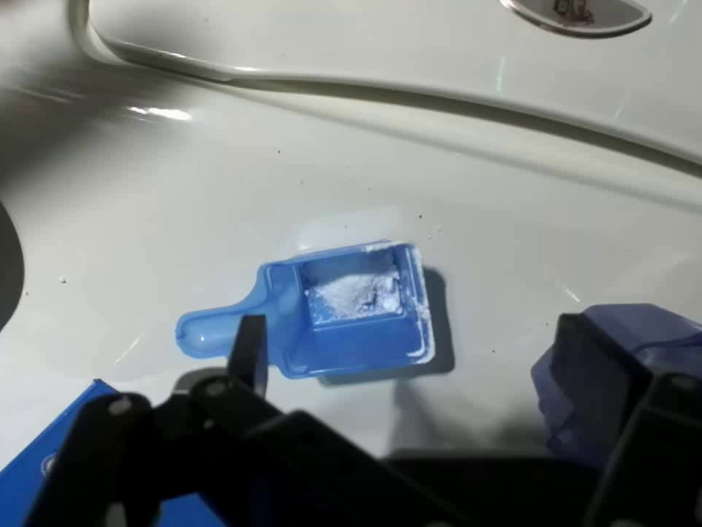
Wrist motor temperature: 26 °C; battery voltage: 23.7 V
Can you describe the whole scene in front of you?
A blue plastic scoop holding some white powder lies on a glossy white surface, with a few specks scattered around it. My dark gripper reaches in from the bottom edge, with a bright blue item at the lower left and a translucent bluish-purple object at the right. A raised, curved edge and part of a shiny emblem or plate are visible at the top.
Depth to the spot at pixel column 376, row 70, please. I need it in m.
0.277 meters
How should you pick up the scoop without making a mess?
I should grip it gently by its handle and keep it level so that the powder doesn't spill.
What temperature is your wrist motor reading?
My wrist motor is reading 26 °C.
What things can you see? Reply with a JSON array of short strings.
["blue plastic scoop", "white powder", "glossy white surface", "bright blue item", "translucent bluish-purple object", "shiny emblem or plate", "dark gripper"]
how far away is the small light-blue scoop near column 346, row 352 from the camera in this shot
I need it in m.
0.279 meters
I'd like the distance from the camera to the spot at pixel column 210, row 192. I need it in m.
0.294 meters
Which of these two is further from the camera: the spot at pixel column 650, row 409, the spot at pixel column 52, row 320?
The spot at pixel column 52, row 320
